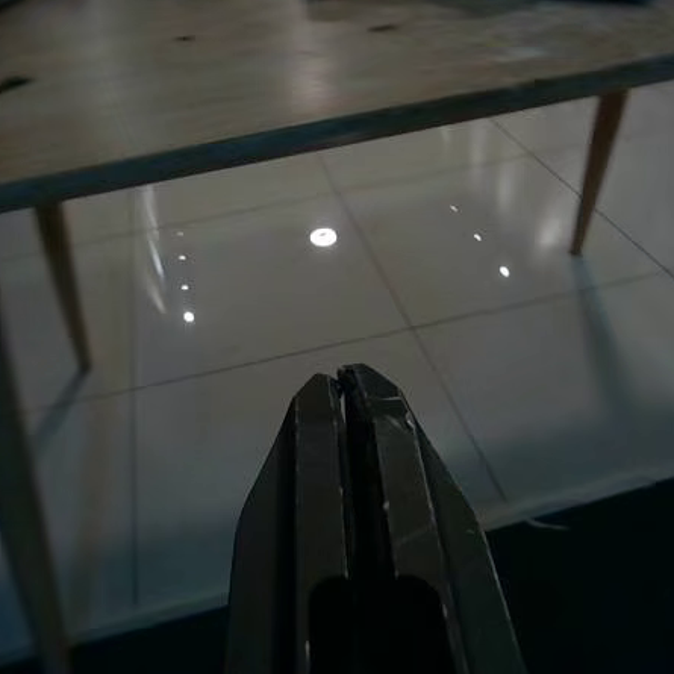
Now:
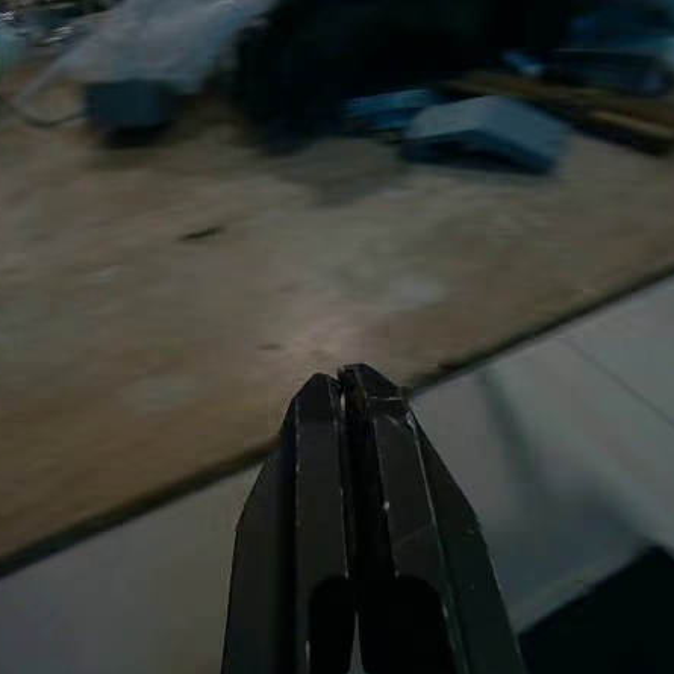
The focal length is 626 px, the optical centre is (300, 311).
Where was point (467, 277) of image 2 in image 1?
[565, 49]
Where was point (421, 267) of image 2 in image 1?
[534, 44]
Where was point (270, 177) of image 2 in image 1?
[431, 4]
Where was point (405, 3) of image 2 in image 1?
out of view
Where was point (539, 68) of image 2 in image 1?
out of view
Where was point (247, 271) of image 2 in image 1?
[412, 44]
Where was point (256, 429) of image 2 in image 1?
[415, 100]
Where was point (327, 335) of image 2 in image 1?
[464, 69]
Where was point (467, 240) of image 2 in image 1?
[570, 33]
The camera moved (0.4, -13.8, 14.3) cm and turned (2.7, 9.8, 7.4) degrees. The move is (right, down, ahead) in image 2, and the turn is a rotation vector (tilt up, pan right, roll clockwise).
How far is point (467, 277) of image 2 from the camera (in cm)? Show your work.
Same point in image 1: (565, 49)
Lens distortion: small
With the camera's turn undone = (565, 49) rotated by (-2.7, -9.8, -7.4) degrees = (412, 72)
Parallax in y = 72 - 277 = -205 px
Pixels from centre = 72 - 311 = -239 px
Depth = (focal length * move down - pixels from centre * move ahead) / parallax = (626 * (-13.8) - (-239) * 14.3) / (-205) = (-8638.8 - (-3417.7)) / (-205) = -5221.1 / (-205) = 25.5 cm
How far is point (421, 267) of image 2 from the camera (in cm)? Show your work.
Same point in image 1: (534, 44)
Lens distortion: small
With the camera's turn undone = (534, 44) rotated by (-2.7, -9.8, -7.4) degrees = (384, 69)
Parallax in y = 69 - 267 = -198 px
Pixels from centre = 69 - 311 = -242 px
Depth = (focal length * move down - pixels from centre * move ahead) / parallax = (626 * (-13.8) - (-242) * 14.3) / (-198) = (-8638.8 - (-3460.6)) / (-198) = -5178.2 / (-198) = 26.2 cm
